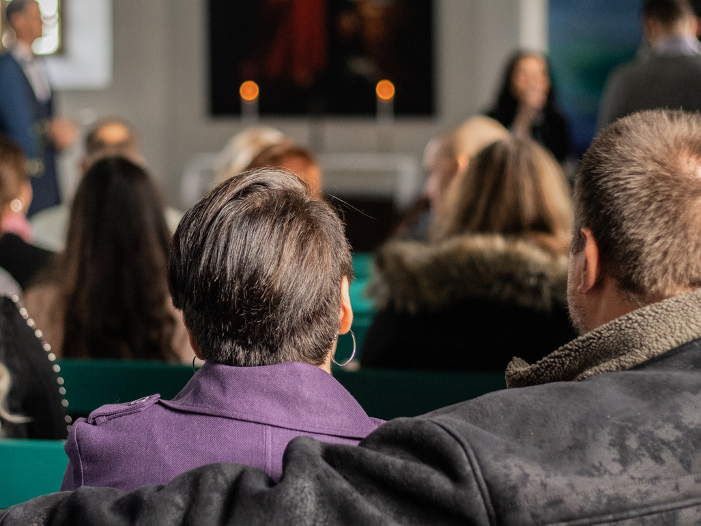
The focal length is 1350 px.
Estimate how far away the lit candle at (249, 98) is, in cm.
1131.2
